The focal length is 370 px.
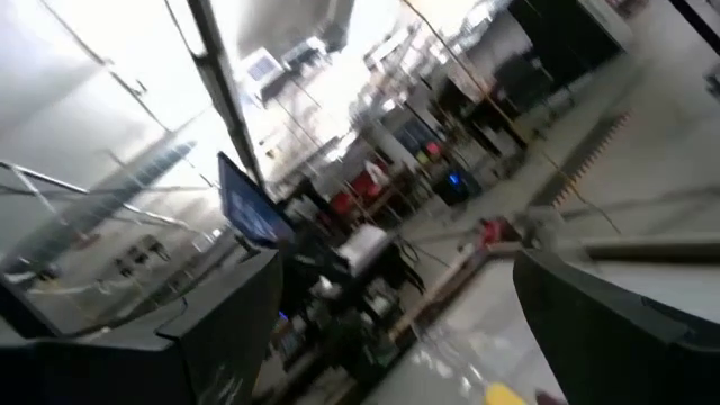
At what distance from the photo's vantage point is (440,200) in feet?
17.196

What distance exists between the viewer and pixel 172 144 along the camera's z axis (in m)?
3.479

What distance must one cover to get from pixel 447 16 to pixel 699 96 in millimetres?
2998

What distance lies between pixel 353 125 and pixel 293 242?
4.509 metres

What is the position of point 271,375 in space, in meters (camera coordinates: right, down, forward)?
(-0.324, 0.606, 1.300)

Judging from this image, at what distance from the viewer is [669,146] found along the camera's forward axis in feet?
8.926

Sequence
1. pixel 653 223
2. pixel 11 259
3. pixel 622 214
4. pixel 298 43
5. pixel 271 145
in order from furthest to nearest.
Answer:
pixel 271 145 → pixel 298 43 → pixel 11 259 → pixel 622 214 → pixel 653 223

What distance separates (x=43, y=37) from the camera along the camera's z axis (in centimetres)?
213.0

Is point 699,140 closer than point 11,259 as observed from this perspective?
Yes

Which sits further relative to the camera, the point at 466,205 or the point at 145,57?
the point at 466,205

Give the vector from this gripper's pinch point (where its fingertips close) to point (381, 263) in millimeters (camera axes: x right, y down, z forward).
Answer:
(60, 200, 1253)

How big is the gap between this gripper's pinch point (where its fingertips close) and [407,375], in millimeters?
671

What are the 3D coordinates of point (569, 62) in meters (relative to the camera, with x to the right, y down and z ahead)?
(2.854, -1.961, 5.027)

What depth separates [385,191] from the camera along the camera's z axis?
5113 millimetres

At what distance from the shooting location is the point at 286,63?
13.828 feet

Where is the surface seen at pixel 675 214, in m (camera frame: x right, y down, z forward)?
(1.811, 0.056, 2.106)

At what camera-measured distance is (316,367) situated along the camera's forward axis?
113.2 centimetres

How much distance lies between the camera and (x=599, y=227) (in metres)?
2.582

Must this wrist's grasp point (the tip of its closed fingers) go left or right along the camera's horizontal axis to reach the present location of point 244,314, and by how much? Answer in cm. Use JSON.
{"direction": "left", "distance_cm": 3.7}

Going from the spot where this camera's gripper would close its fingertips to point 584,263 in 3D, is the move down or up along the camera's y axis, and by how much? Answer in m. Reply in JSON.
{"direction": "down", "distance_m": 0.069}

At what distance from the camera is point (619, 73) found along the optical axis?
4.941 m

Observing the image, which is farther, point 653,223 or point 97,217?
point 97,217

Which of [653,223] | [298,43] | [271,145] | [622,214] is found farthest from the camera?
[271,145]

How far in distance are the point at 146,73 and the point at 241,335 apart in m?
3.345

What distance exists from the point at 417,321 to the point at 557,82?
5326 mm

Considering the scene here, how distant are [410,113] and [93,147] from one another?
365.0 centimetres

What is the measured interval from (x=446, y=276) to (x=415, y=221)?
4245 millimetres
